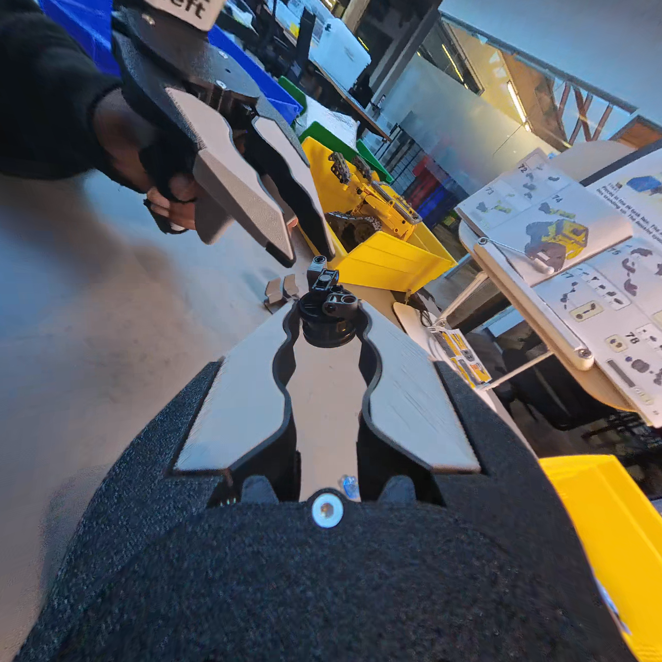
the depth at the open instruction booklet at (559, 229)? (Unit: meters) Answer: ~0.363 m.
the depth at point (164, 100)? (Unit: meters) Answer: ~0.129 m.
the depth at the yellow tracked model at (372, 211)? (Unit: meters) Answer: ~0.438 m.
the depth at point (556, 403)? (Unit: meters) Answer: ~1.786 m.
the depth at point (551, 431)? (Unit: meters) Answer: ~2.625 m.
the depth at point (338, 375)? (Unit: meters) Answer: ~0.293 m.
